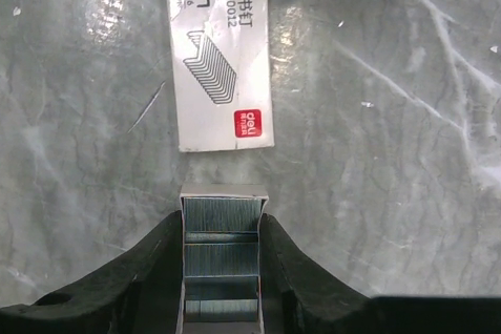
the small box near (217, 7) forward distance from tips along the tool axis: 3 cm.
fingertips → the red logo: 4 cm.
